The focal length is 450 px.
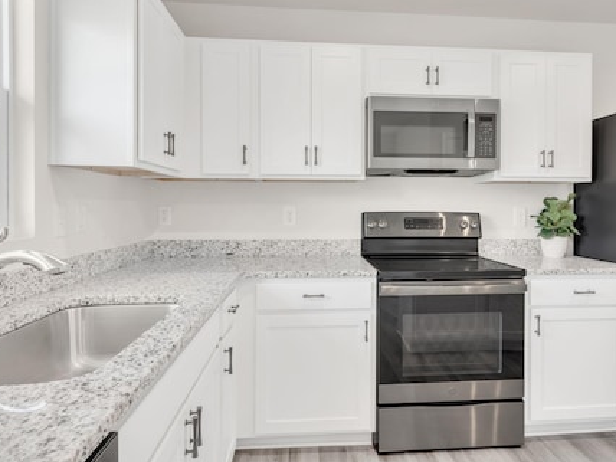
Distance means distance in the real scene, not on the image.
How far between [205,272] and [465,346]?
1.31 meters

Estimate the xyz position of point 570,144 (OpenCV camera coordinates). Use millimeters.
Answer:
(1540, -505, 2515)

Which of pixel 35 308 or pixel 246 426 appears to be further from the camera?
pixel 246 426

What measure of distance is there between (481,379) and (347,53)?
6.03ft

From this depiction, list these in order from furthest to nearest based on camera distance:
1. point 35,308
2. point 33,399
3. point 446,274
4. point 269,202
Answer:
point 269,202
point 446,274
point 35,308
point 33,399

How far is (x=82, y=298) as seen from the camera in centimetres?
158

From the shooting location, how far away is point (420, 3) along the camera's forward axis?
262cm

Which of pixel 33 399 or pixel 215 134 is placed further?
pixel 215 134

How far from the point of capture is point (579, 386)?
229 centimetres

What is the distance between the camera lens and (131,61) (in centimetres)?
172

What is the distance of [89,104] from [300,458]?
71.5 inches

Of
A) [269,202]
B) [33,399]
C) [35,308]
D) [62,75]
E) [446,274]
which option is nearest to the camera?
[33,399]

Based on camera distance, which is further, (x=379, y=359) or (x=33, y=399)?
(x=379, y=359)

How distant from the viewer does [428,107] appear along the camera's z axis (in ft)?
7.90

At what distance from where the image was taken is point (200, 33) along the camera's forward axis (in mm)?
2790

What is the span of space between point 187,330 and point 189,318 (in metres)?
0.09

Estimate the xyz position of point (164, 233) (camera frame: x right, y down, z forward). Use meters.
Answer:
(-0.85, 0.01, 2.84)

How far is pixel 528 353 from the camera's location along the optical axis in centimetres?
226

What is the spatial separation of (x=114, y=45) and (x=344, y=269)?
137cm

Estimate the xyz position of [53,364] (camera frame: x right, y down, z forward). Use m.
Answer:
(-0.73, 0.39, 1.41)

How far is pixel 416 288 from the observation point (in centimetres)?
218

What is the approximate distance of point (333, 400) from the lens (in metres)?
2.26

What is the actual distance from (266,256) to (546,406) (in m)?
1.72
